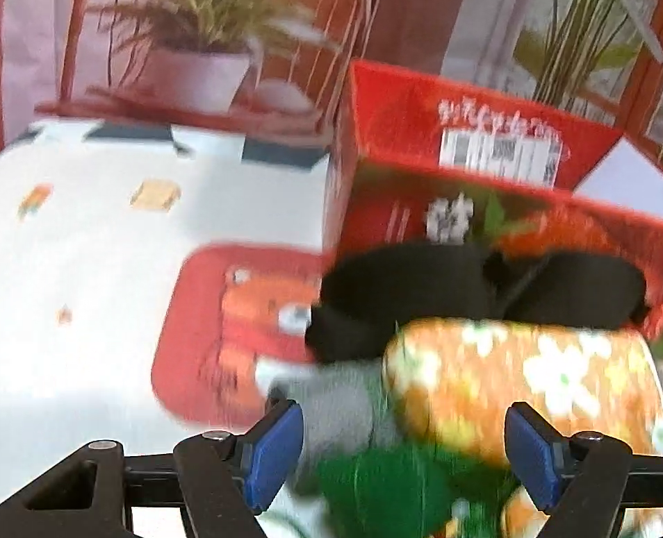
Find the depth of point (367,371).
Approx. 241 millimetres.
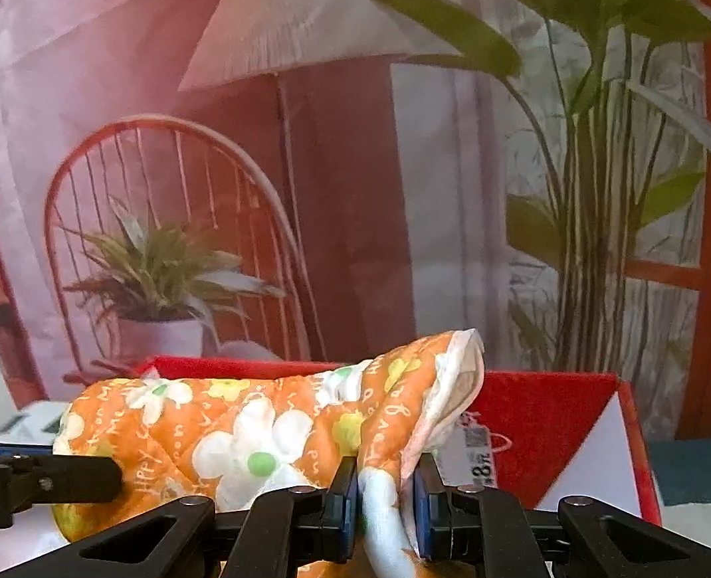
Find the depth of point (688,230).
Approx. 378 millimetres.
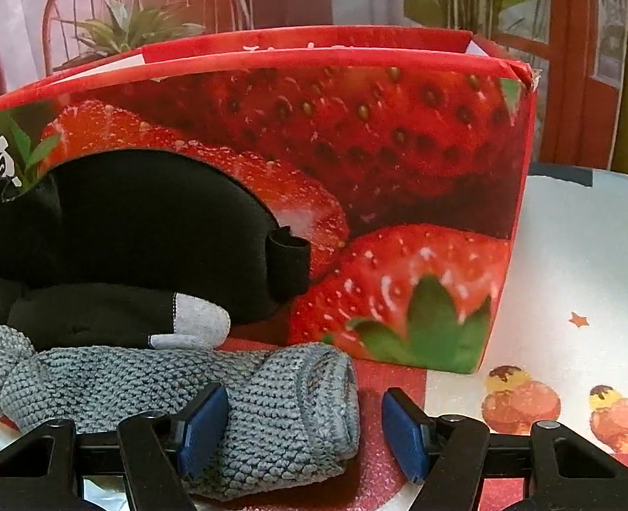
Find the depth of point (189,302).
Approx. 176 millimetres.
